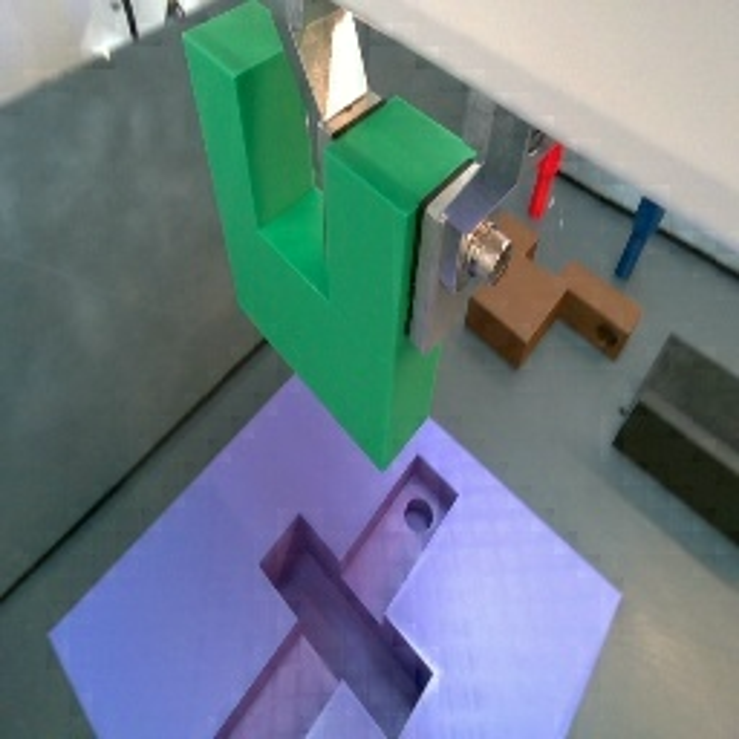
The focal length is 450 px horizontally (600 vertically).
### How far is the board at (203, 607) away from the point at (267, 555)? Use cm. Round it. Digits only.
4

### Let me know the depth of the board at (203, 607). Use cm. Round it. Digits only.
25

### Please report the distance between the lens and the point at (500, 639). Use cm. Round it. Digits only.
25

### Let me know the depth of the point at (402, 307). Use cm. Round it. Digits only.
14

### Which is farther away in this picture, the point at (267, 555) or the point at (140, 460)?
point at (140, 460)

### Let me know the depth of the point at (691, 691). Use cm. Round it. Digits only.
28

